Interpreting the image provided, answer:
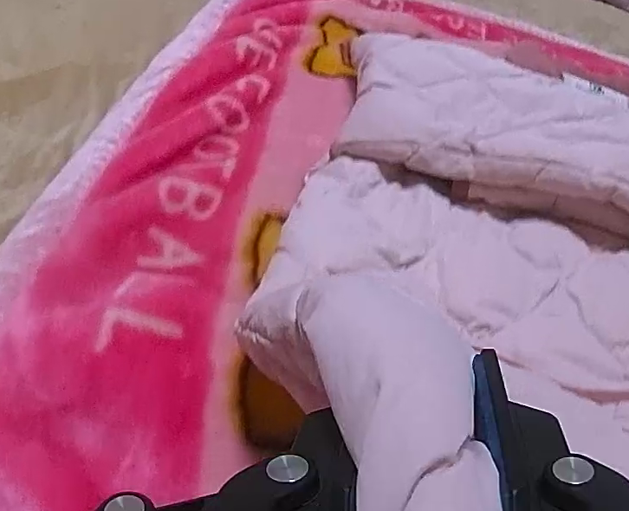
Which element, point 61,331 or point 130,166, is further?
point 130,166

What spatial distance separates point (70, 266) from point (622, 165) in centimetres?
36.9

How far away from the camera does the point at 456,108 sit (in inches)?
14.53

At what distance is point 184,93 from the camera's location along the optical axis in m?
0.45

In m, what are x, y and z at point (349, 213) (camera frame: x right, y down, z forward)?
(0.021, -0.025, 0.315)

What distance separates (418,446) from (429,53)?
0.41 meters

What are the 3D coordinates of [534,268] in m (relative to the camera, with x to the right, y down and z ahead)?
(0.134, 0.008, 0.307)

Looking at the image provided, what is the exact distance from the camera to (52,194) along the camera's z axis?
1.143 ft

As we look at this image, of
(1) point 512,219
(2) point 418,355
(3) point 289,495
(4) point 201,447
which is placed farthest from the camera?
(1) point 512,219

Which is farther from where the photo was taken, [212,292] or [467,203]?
[467,203]

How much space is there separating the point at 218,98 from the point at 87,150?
11.8cm

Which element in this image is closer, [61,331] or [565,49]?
[61,331]

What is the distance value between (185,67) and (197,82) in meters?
0.03

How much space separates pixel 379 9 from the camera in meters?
0.64

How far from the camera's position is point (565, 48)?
0.69m

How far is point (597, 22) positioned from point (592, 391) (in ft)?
3.24

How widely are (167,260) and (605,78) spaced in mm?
555

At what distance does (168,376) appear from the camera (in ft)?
0.83

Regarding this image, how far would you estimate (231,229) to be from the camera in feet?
1.10

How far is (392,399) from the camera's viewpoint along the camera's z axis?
8.9 centimetres

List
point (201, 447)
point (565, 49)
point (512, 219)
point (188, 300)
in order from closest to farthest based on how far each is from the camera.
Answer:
point (201, 447) → point (188, 300) → point (512, 219) → point (565, 49)

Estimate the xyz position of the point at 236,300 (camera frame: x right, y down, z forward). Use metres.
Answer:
(-0.045, 0.025, 0.298)

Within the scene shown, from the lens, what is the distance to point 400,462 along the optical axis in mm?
76
